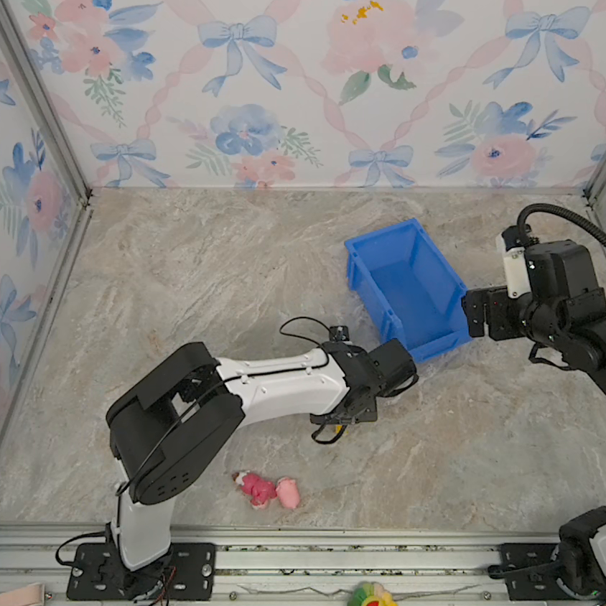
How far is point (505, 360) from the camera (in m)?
0.968
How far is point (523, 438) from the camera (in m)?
0.880
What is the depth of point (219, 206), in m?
1.199
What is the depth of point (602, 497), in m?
0.824
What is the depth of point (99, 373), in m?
0.950
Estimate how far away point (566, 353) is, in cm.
55.8
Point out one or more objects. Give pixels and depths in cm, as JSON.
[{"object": "aluminium frame rail", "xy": [452, 577], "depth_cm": 76.8}, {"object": "blue plastic bin", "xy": [398, 275], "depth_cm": 107.5}, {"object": "pink plush toy", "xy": [259, 491], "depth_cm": 79.3}]
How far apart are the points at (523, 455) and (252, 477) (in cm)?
43.5
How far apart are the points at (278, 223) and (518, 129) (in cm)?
54.5
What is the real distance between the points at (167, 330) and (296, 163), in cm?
46.5
